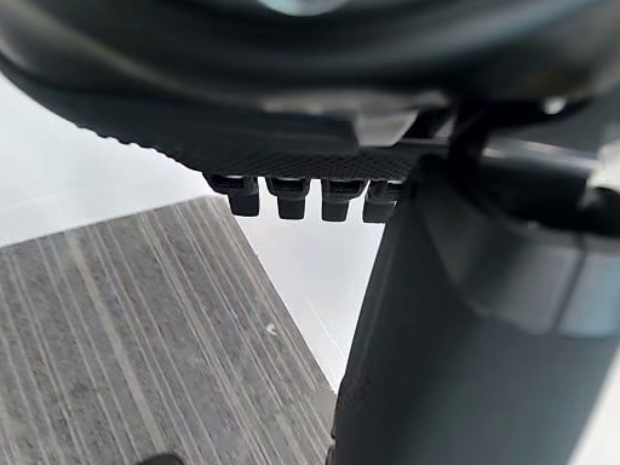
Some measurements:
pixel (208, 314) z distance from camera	629 mm
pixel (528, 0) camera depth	44 mm
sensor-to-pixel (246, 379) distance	591 mm
